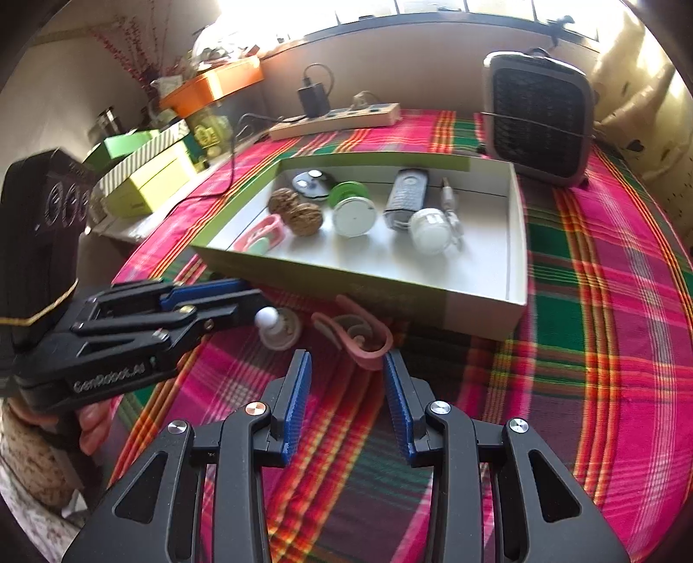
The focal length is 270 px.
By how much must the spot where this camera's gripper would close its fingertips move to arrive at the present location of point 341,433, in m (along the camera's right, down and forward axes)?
(-0.002, 0.034, -0.012)

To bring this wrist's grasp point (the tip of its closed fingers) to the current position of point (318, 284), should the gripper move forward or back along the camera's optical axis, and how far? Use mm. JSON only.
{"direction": "forward", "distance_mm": 24}

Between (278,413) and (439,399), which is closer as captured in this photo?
(278,413)

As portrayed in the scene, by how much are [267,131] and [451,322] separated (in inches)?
24.65

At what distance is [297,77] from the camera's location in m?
0.487

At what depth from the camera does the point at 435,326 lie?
0.139m

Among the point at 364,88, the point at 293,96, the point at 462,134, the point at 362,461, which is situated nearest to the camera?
the point at 362,461

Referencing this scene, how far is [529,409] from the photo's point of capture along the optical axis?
99 mm

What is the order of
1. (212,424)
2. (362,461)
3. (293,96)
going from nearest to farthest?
1. (212,424)
2. (362,461)
3. (293,96)

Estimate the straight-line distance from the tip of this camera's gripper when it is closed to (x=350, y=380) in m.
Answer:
0.012

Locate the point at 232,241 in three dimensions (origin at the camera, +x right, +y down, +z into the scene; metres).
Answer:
(-0.107, -0.047, 0.238)

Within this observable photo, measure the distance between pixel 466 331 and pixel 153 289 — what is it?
0.183 meters

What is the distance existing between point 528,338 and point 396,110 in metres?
0.425

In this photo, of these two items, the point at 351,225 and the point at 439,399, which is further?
the point at 351,225

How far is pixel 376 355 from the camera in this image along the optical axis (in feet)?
0.407

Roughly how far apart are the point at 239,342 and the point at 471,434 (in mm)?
150

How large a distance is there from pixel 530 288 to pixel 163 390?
10.39 inches

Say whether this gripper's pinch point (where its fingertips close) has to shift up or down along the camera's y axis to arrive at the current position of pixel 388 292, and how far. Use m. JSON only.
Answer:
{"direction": "up", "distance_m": 0.036}

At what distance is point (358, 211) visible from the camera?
0.606ft

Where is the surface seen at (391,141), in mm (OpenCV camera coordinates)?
(63, -201, 317)

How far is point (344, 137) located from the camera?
1.233ft

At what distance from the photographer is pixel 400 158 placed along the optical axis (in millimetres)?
213

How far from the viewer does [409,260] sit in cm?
17.4

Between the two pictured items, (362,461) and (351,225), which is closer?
(362,461)

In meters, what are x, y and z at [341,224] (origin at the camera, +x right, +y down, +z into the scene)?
(-0.002, -0.048, 0.192)

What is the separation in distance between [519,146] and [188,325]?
0.296 metres

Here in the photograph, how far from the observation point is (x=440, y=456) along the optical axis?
0.063m
